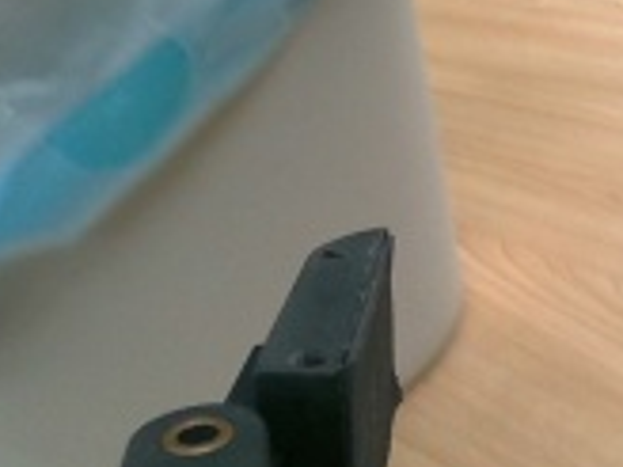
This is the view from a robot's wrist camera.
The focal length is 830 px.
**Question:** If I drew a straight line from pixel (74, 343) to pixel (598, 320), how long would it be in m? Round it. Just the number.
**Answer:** 0.18

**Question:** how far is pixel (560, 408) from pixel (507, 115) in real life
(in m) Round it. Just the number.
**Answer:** 0.20

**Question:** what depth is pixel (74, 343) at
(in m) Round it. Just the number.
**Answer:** 0.22

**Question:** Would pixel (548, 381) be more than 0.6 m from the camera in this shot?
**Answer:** No.

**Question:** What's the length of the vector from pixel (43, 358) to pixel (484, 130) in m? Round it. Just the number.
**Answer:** 0.27

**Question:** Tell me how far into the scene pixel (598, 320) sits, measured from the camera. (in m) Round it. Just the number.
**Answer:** 0.29

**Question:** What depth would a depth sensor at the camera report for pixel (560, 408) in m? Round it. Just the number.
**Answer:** 0.27

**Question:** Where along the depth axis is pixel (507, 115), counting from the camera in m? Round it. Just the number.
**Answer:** 0.43

